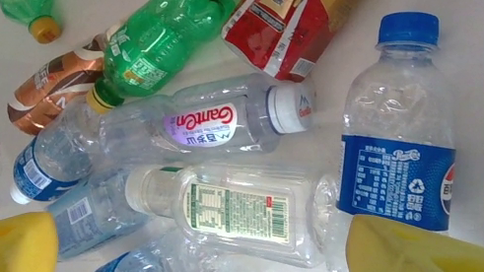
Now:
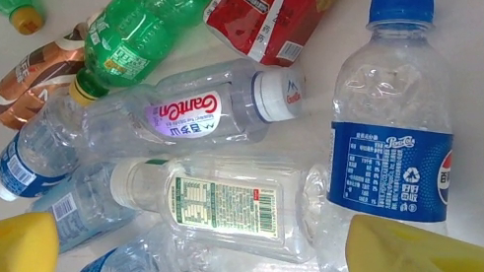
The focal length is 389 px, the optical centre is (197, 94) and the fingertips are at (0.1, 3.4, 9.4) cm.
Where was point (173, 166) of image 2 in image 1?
[189, 173]
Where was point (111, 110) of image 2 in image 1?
[129, 119]
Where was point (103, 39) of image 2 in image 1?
[124, 51]
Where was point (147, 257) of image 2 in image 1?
[160, 261]
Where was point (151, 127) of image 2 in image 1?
[168, 136]
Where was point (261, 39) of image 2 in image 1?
[277, 56]
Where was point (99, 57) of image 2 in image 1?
[118, 68]
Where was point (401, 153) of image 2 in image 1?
[407, 165]
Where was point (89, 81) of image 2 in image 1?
[106, 90]
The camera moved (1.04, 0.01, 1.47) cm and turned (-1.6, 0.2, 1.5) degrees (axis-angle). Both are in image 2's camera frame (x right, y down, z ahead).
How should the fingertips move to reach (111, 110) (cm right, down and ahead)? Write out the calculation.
Same point in image 1: (129, 119)
Lens distortion: small
Corrected for the turn = (129, 119) rotated by (1.6, -0.2, -1.5) degrees = (128, 110)
Parallax in x = 128 − 111 = 17 px
Pixels from centre = 128 − 197 = -69 px
Depth = (focal length × move right − pixels from centre × move ahead) ÷ parallax = (389 × 1.04 − (-69) × 1.47) ÷ 17 = (404.56 − (-101.43)) ÷ 17 = 505.99 ÷ 17 = 29.8 cm
Right of the camera = (x − centre x) × depth ÷ focal length = (111 − 197) × 29.8 ÷ 389 = -6.6 cm
Down from the camera = (y − centre y) × depth ÷ focal length = (110 − 94) × 29.8 ÷ 389 = 1.2 cm
Offset = (right, down, depth) − fingertips = (-6.6, 1.2, 29.8) − (0.1, 3.4, 9.4) = (-6.7, -2.2, 20.4) cm
Between the fingers? no
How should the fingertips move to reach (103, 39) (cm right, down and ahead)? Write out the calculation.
Same point in image 1: (124, 51)
Lens distortion: small
Corrected for the turn = (124, 51) rotated by (1.6, -0.2, -1.5) degrees = (121, 42)
Parallax in x = 121 − 103 = 18 px
Pixels from centre = 121 − 197 = -76 px
Depth = (focal length × move right − pixels from centre × move ahead) ÷ parallax = (389 × 1.04 − (-76) × 1.47) ÷ 18 = (404.56 − (-111.72)) ÷ 18 = 516.28 ÷ 18 = 28.7 cm
Right of the camera = (x − centre x) × depth ÷ focal length = (103 − 197) × 28.7 ÷ 389 = -6.9 cm
Down from the camera = (y − centre y) × depth ÷ focal length = (39 − 94) × 28.7 ÷ 389 = -4.1 cm
Offset = (right, down, depth) − fingertips = (-6.9, -4.1, 28.7) − (0.1, 3.4, 9.4) = (-7.0, -7.5, 19.3) cm
Between the fingers? no
